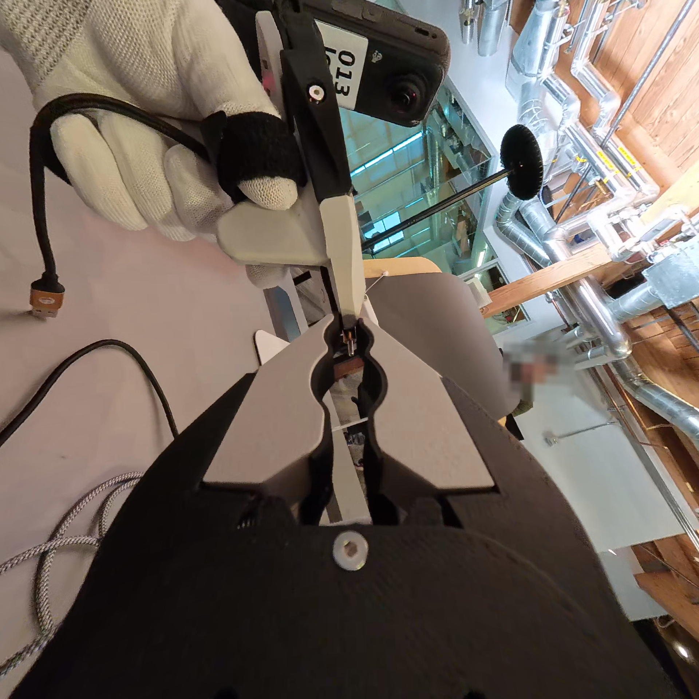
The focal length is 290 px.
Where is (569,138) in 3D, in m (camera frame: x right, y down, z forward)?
(1.912, -1.833, 2.552)

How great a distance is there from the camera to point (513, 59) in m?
2.75

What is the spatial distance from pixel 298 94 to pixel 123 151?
74 millimetres

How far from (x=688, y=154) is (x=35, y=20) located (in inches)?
151.08

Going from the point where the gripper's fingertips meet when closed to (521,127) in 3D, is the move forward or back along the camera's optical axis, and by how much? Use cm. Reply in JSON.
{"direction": "forward", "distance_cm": 141.3}

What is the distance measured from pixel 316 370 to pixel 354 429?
1938 millimetres

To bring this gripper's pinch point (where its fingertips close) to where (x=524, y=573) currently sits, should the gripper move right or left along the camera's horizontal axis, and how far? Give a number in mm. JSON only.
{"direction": "right", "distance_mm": 28}

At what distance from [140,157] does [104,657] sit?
0.508 feet

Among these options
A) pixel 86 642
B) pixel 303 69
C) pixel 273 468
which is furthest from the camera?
pixel 303 69

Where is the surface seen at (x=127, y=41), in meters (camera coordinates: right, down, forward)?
(-0.081, -0.112, 0.107)

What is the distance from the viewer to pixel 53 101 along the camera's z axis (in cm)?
10.9

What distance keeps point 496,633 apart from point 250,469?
0.05m

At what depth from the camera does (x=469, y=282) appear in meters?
1.71

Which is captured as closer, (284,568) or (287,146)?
(284,568)

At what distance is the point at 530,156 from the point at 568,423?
145.50 inches

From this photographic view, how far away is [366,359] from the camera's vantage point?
0.343 feet

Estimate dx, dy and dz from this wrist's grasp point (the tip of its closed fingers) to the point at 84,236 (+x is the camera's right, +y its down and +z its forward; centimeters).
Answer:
(-23.0, -8.3, 10.2)

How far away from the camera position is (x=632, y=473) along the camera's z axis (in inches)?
143.26

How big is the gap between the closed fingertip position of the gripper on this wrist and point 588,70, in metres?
3.70

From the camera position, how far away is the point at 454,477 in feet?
0.21

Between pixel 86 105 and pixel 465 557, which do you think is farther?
pixel 86 105

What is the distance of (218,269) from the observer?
438 millimetres

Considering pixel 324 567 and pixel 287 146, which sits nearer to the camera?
pixel 324 567

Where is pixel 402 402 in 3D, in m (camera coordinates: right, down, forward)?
(0.015, 0.015, 0.085)

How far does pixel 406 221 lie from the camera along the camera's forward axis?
1.84 metres

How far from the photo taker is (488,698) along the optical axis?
3.6 centimetres

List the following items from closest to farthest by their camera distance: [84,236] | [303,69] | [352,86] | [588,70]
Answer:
[303,69], [352,86], [84,236], [588,70]
